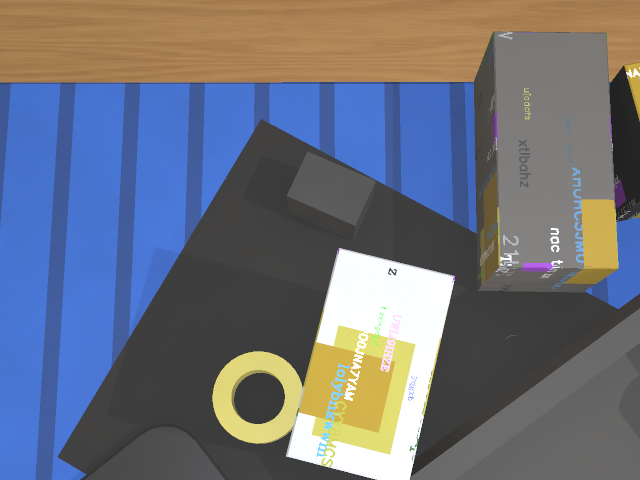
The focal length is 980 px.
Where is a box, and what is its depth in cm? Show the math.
Position in the image: (544, 163)
Opposite edges: (543, 32), (548, 291)
Apparent span = sqrt((548 - 543)**2 + (291 - 32)**2) = 259 px
Actual span ~ 15.5 cm
Distance from the camera = focal length * actual span / apparent span = 980 * 15.5 / 259 = 58.6 cm
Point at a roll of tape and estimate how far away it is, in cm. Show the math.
Position in the image: (232, 382)
Opposite edges: (245, 441), (267, 352)
Apparent span = sqrt((267 - 245)**2 + (441 - 352)**2) = 92 px
Actual span ~ 5.4 cm
Distance from the camera = focal length * actual span / apparent span = 980 * 5.4 / 92 = 57.5 cm
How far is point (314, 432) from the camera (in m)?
0.449
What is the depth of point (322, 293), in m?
0.617
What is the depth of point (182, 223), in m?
0.628
